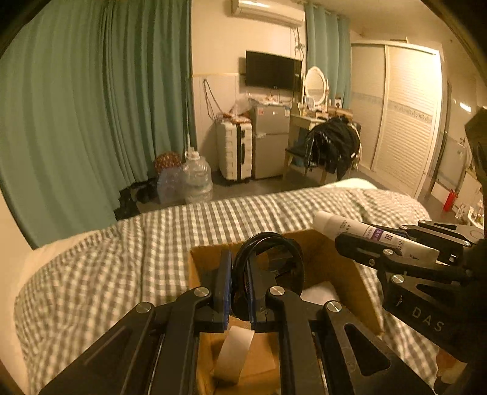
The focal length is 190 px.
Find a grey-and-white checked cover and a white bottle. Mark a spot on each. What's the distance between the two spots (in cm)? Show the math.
Grey-and-white checked cover: at (134, 261), depth ≈ 29.8 cm
White bottle: at (197, 170), depth ≈ 149.0 cm
Gap in the image plane ≈ 42.4 cm
Depth gap = 149.0 - 29.8 = 119.2 cm
Total distance = sqrt(gap in the image plane^2 + depth gap^2) = sqrt(42.4^2 + 119.2^2) = 126.5 cm
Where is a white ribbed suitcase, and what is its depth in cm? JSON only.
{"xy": [234, 139], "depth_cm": 165.9}
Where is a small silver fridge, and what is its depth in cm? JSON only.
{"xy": [269, 119], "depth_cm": 169.2}
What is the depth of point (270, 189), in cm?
187.8
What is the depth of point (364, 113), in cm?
195.8
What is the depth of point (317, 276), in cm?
30.4
